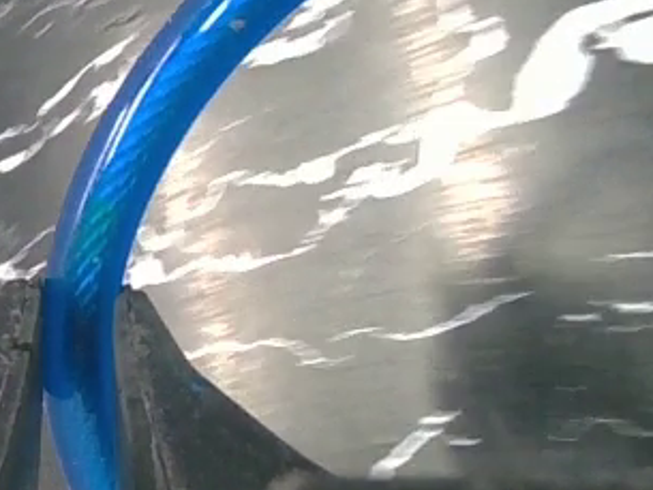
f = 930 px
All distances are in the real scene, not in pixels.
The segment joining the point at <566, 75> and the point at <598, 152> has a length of 1 inch.
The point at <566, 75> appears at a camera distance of 11 inches.
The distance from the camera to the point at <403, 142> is 11 inches.
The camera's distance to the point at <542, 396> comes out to 11 inches.
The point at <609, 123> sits 10 inches from the camera.
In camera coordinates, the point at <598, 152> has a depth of 10 inches.
